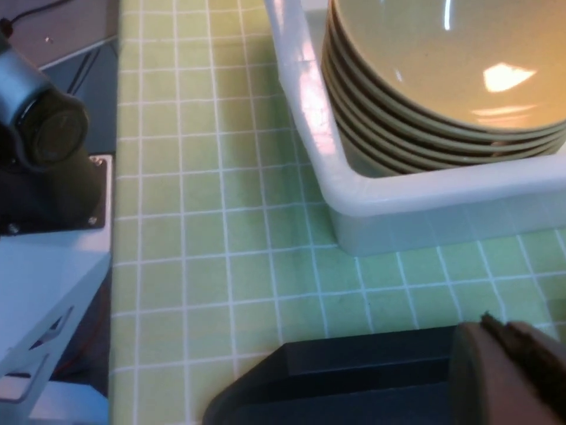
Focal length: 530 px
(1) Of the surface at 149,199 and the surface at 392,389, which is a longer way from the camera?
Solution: The surface at 149,199.
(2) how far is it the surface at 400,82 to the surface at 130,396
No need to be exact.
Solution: 32 cm.
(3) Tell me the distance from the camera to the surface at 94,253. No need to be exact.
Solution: 50 cm.
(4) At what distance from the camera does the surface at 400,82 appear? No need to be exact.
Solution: 39 cm.
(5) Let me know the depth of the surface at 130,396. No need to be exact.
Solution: 43 cm.
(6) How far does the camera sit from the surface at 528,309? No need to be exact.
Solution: 47 cm.
